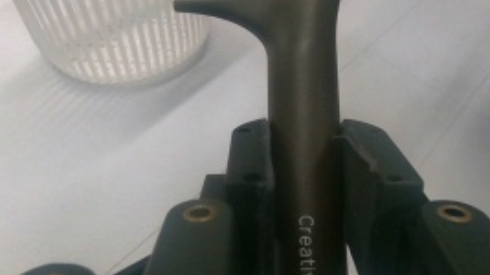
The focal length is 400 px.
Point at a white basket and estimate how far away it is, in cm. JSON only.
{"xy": [109, 32], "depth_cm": 23.5}
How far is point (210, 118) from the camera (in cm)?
26.9
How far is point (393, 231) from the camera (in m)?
0.08
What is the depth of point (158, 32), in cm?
25.2
